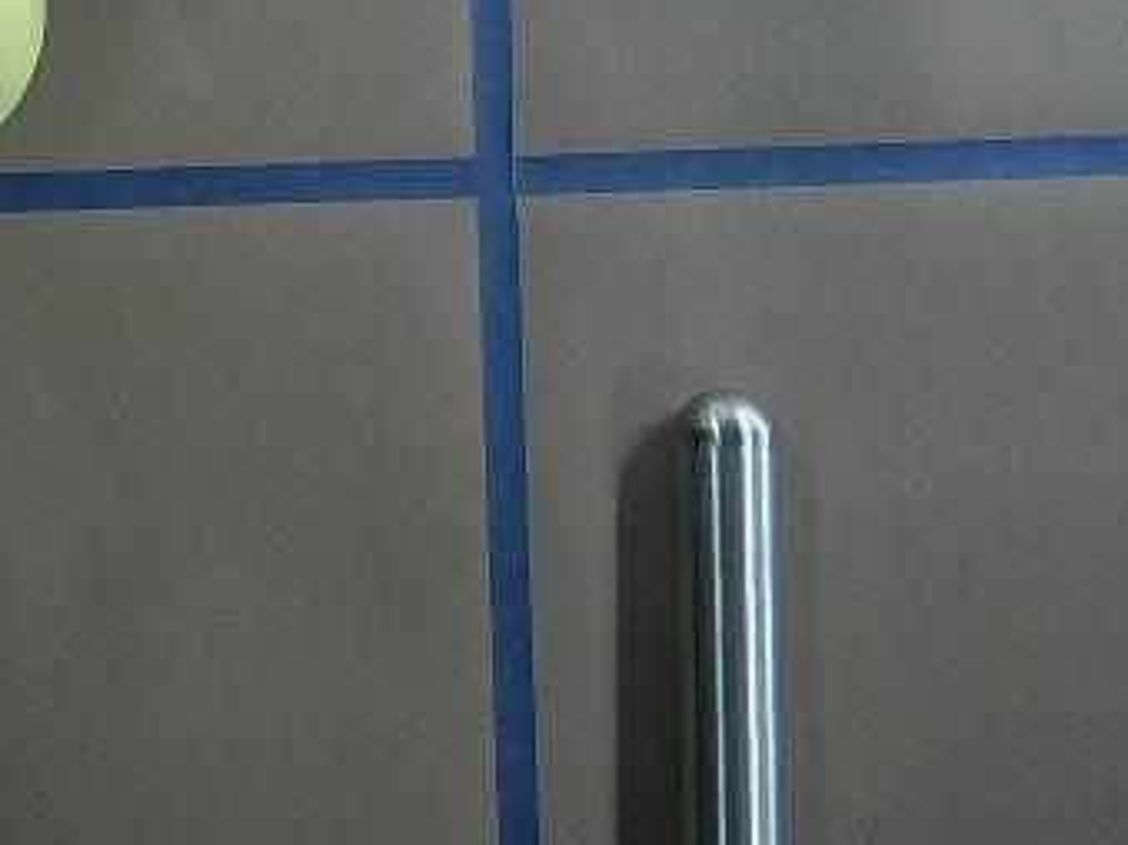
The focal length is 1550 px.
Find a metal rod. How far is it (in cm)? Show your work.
Position in the image: (733, 633)
Opposite edges: (691, 712), (778, 711)
Span in pixels = √((778 - 691)² + (712 - 711)²) = 87 px
Physical span ≈ 2.0 cm
Depth = focal length × physical span / span in pixels = 1550 × 2.0 / 87 = 35.6 cm
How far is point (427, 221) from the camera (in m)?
0.376
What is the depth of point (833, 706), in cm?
37.0
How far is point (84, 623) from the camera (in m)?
0.377
